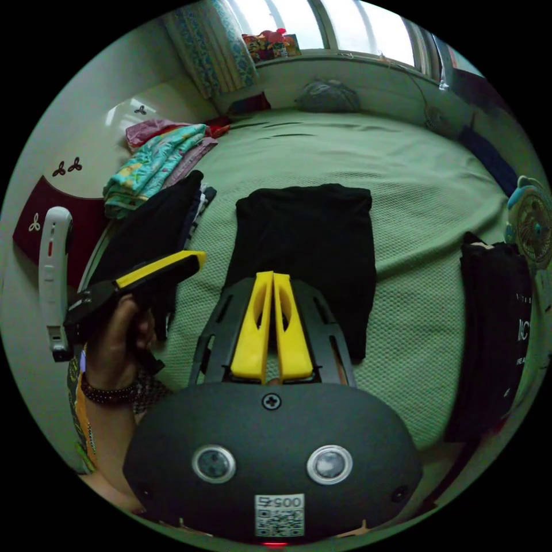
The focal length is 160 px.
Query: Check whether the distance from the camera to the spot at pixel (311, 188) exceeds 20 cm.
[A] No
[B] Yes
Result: B
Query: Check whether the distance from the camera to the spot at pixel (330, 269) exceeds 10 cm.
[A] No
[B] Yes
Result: B
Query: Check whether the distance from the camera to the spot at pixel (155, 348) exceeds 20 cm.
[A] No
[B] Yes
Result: B
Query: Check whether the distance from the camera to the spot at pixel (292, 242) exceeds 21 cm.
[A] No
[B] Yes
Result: B
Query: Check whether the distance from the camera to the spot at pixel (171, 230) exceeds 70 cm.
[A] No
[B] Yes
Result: A
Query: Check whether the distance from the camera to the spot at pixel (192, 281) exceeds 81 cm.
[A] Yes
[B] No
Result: B
